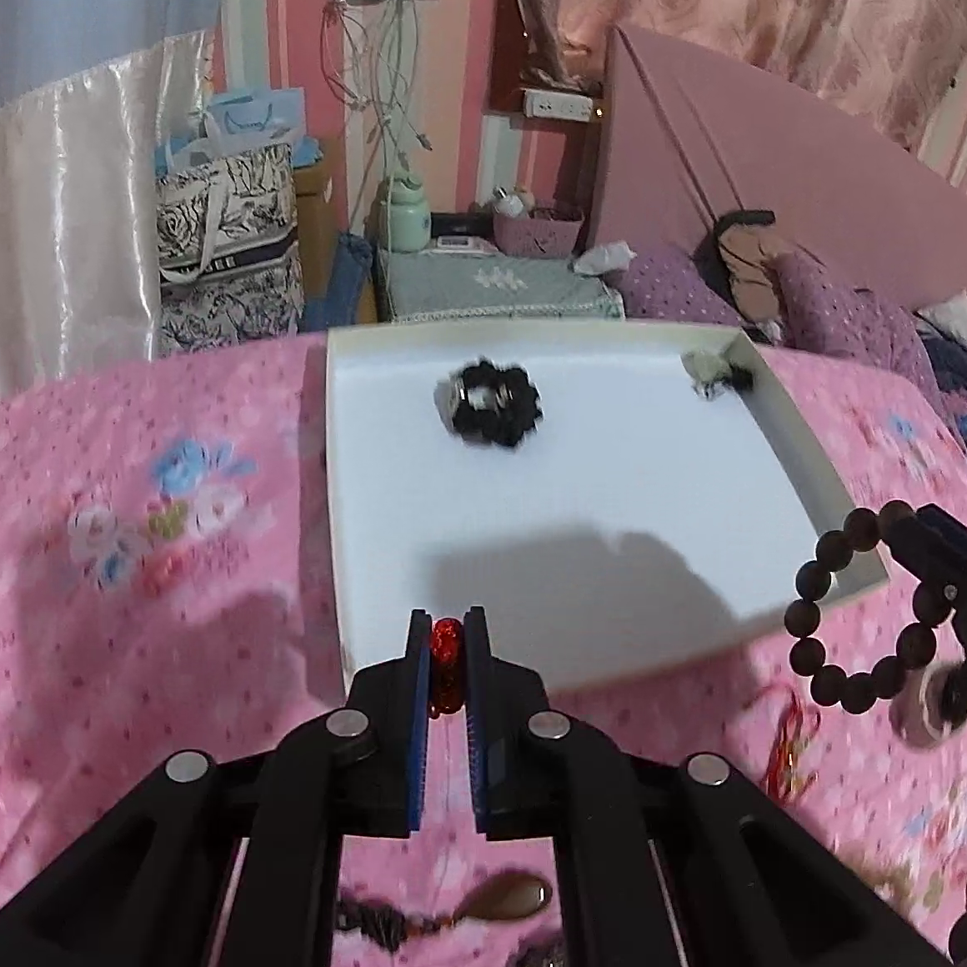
Planning a pinch grasp on the black scrunchie at x=494, y=405: how wide is it, in cm?
Answer:
Looks like 5.4 centimeters.
The white tray at x=643, y=533 vs the pink bedspread at x=114, y=593, which is nearer the lens?
Answer:
That's the pink bedspread.
